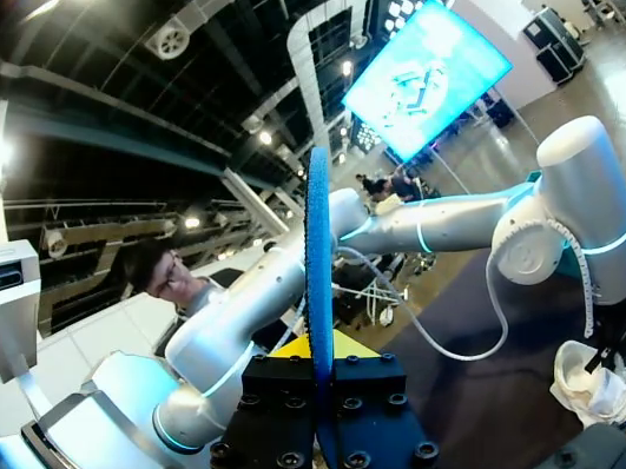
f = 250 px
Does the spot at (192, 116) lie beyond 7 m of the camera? no
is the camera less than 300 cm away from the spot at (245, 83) no
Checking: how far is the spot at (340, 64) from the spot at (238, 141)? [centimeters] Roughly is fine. 339
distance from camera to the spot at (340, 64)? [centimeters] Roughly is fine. 541
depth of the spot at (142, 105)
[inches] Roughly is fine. 123
